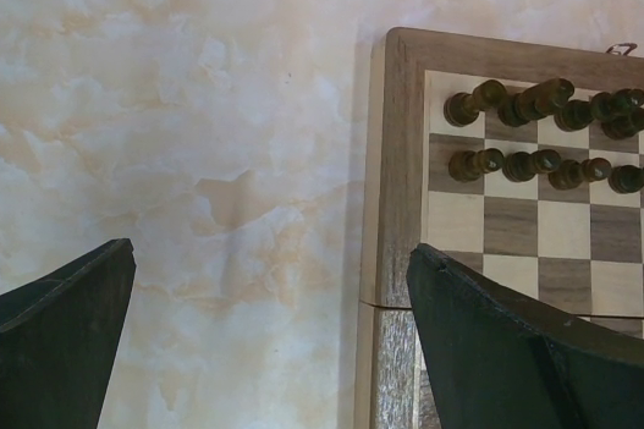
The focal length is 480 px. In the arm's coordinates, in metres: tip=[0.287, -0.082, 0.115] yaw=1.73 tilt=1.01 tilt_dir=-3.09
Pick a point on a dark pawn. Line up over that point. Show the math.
Dark pawn: at (468, 166)
Going straight down, the gripper lands at: (237, 257)
Error right in the image: about 0.108 m
Error up in the image: about 0.043 m
Image right, in the arm's axes = (cos(yaw), sin(yaw)) = (cos(1.73), sin(1.73)) = (-0.159, 0.987)
Image up, in the arm's axes = (-sin(yaw), cos(yaw)) = (-0.987, -0.159)
Move = error right * image right + error up * image up = 0.108 * (-0.159, 0.987) + 0.043 * (-0.987, -0.159) = (-0.060, 0.100) m
New position = tip + move = (0.287, -0.082) + (-0.060, 0.100) = (0.227, 0.018) m
Length of the move = sqrt((-0.060)^2 + 0.100^2) = 0.117 m
Lined up before moving (within 0.02 m)? 0.117 >= 0.02, so no
